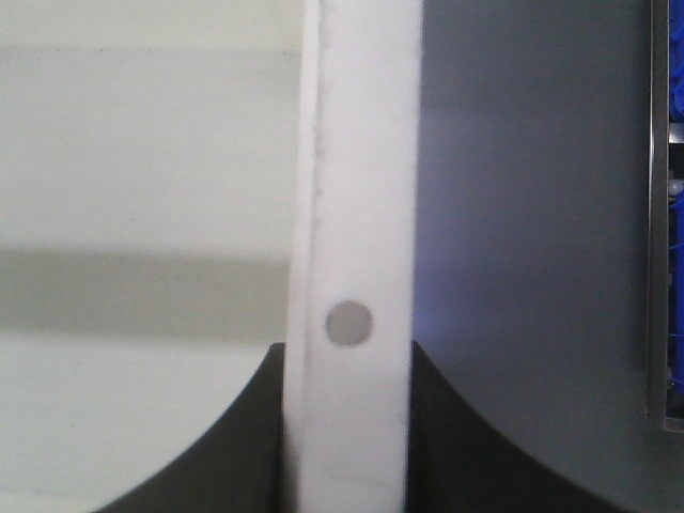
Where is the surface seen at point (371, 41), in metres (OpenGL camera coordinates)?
(0.005, 0.031, -0.082)

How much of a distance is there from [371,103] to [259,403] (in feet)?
0.172

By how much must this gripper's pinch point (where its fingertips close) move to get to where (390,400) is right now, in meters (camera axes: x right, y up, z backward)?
(0.007, 0.007, 0.044)

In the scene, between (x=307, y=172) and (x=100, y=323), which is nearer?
(x=307, y=172)

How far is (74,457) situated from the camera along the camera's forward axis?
0.433m

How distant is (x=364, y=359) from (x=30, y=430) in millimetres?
469

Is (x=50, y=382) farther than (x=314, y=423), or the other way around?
(x=50, y=382)

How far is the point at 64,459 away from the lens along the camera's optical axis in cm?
43.5

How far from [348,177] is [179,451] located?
379 mm

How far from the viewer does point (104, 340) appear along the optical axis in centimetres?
45.2

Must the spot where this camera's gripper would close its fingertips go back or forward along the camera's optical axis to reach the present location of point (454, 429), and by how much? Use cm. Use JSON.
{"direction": "back", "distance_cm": 3.9}

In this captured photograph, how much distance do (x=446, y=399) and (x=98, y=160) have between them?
50.1 centimetres

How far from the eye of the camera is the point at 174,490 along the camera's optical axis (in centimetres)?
6.7

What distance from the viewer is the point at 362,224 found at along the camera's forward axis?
80 mm

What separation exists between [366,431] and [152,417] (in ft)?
1.332

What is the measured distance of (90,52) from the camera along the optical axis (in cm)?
57.4

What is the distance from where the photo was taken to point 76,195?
502 millimetres

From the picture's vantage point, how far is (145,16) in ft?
1.157

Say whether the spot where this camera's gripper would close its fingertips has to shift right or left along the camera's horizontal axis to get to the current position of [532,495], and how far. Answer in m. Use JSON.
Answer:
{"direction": "right", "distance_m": 0.023}

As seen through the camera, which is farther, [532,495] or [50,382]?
[50,382]

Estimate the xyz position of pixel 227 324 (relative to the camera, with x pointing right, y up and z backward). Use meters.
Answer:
(-0.098, -0.073, -0.456)

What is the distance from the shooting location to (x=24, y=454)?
0.440m

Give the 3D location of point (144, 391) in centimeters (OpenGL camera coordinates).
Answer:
(-16.0, -12.5, -43.7)

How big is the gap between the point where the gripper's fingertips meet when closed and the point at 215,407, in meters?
0.327
